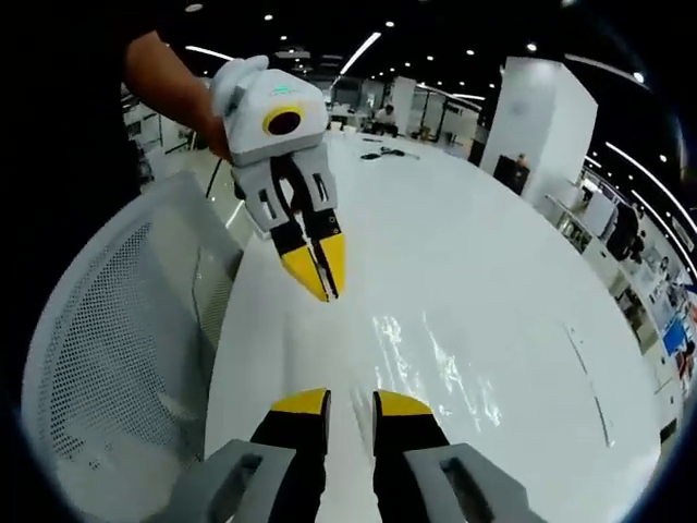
Q: Checking: how far is the spot at pixel (x=520, y=327) from my camera right now? I need it in metres.
A: 0.291
Q: Guess how far the spot at pixel (x=499, y=133) is from the lens. I need it in metres.
A: 1.927
Q: What's the z-distance of the spot at pixel (x=205, y=345) from the camera? I need it in metres.
A: 0.223
Q: What distance separates the spot at pixel (x=181, y=333) from the camera? I need it in metres.
A: 0.199
